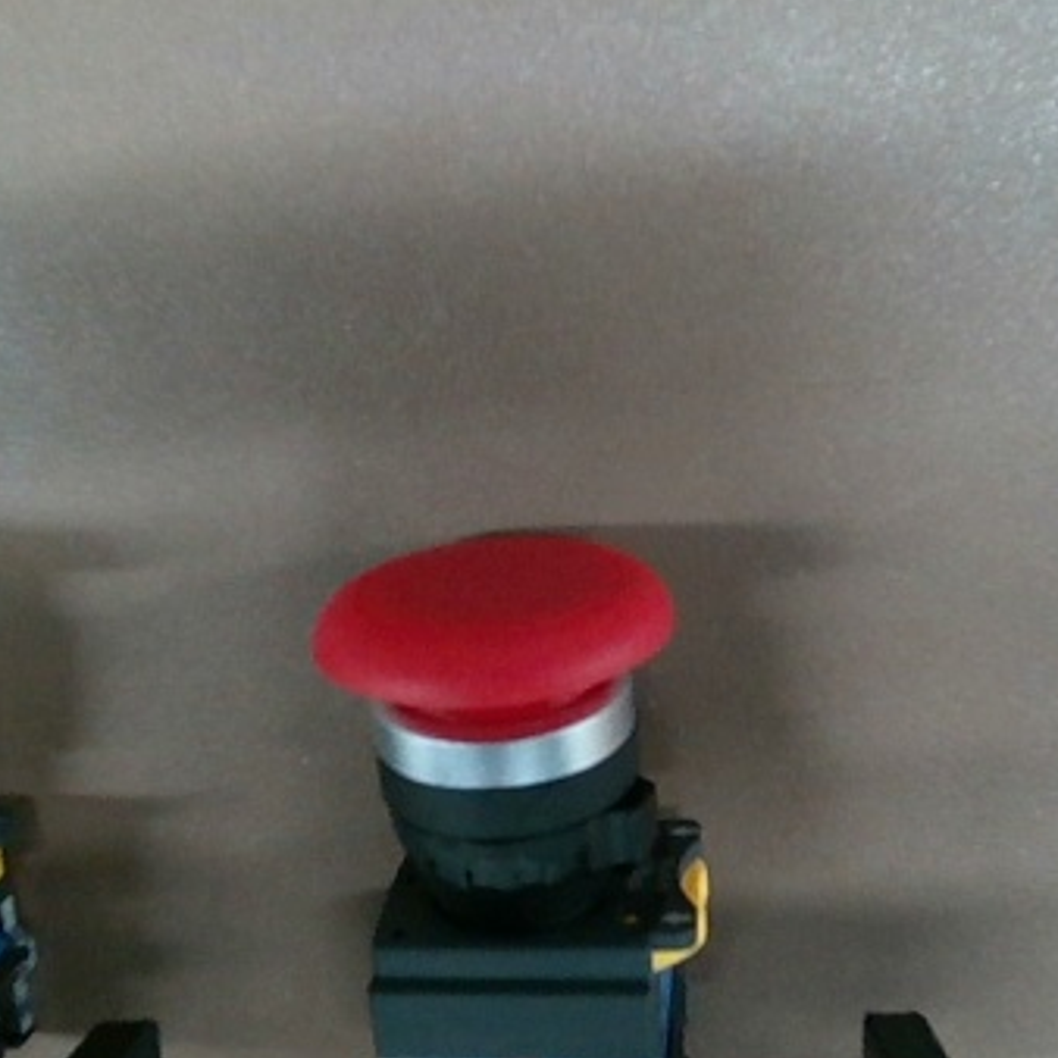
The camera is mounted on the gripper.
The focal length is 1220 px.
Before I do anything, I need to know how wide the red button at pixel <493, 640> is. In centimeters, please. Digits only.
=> 3.8
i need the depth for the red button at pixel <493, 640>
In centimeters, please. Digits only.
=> 12.5
